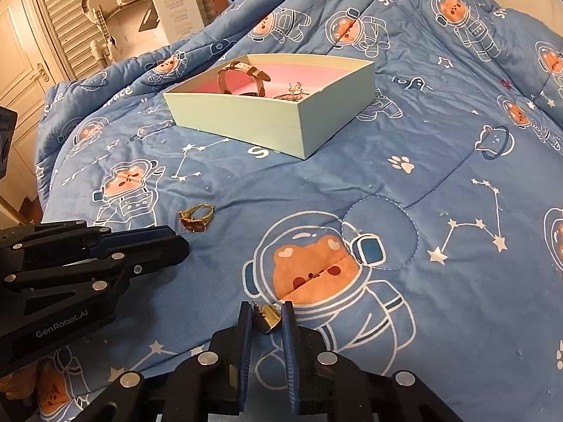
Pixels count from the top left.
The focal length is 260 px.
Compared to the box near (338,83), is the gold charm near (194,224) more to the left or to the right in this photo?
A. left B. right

A. left

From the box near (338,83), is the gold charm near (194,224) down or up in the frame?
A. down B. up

A. down

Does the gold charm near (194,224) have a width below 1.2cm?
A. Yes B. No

B. No

